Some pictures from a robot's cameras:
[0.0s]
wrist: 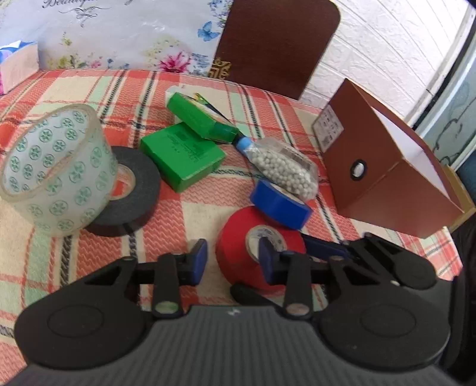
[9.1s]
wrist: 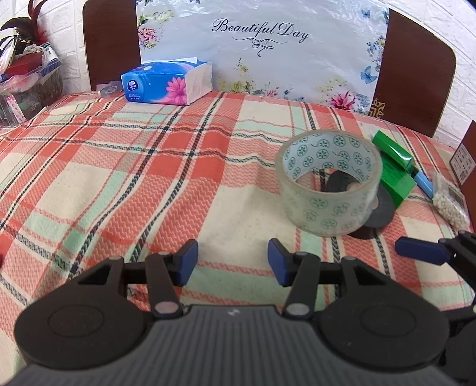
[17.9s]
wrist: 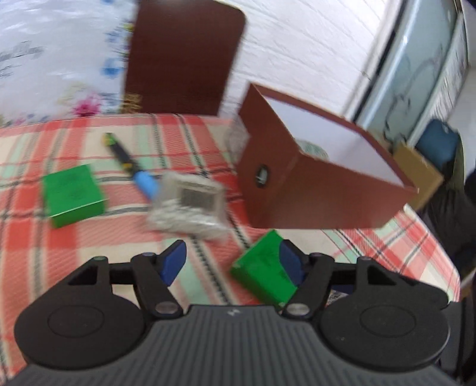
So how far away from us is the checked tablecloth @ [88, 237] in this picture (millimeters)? 165
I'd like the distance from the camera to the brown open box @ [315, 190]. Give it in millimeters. 210
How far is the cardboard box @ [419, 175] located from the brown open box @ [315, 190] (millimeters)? 1168
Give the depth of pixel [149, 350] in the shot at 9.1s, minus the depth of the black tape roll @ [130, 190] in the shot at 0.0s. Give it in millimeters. -108
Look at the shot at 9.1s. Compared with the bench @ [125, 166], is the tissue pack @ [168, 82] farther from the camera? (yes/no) yes
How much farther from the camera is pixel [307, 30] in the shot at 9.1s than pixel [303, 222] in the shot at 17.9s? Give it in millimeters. 38
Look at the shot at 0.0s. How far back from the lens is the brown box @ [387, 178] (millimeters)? 186
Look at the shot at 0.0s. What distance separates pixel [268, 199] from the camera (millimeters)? 162
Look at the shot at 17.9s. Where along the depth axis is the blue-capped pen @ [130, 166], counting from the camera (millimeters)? 237
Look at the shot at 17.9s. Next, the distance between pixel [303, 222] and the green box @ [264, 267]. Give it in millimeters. 96
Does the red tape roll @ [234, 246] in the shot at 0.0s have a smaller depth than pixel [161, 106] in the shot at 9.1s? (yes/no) yes
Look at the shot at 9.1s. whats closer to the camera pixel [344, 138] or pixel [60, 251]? pixel [60, 251]
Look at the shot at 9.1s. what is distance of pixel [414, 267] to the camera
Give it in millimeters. 144
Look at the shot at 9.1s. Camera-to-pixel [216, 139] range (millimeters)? 255
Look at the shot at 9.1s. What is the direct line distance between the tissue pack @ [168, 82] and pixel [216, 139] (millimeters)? 139
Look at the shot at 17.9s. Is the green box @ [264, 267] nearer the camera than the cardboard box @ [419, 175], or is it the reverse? green box
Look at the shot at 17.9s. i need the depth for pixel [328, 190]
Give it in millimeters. 213
